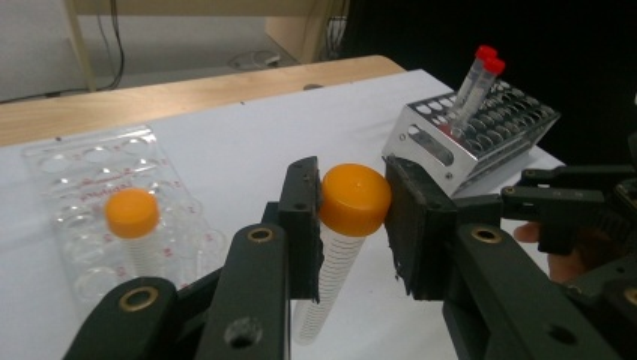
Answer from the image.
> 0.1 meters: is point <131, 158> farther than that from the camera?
yes
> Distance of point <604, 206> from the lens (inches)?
The distance between the lens and point <604, 206> is 6.8 inches.
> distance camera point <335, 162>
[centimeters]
Point <335, 162> has a depth from the camera of 38.5 centimeters.
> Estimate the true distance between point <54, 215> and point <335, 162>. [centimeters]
The direct distance between point <54, 215> and point <335, 162> works out to 26.6 centimeters.
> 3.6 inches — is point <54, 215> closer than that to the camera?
no
